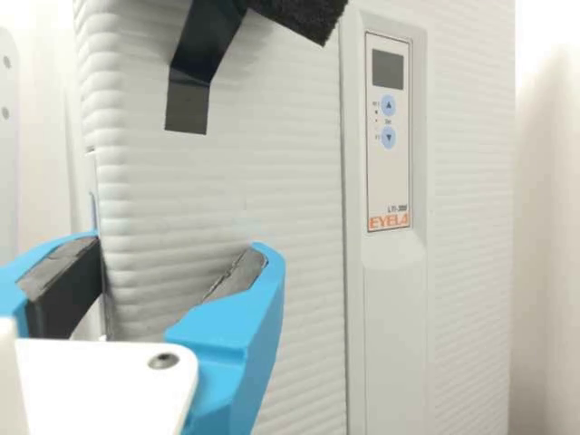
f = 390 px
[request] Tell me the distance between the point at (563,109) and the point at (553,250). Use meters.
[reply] about 0.110 meters
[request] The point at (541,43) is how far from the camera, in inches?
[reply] about 12.3 inches
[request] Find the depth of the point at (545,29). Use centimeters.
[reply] about 31.0 centimeters
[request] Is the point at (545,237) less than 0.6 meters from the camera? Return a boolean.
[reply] true
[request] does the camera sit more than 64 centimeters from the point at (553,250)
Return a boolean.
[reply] false
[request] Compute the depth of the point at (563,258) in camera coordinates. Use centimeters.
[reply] about 31.3 centimeters
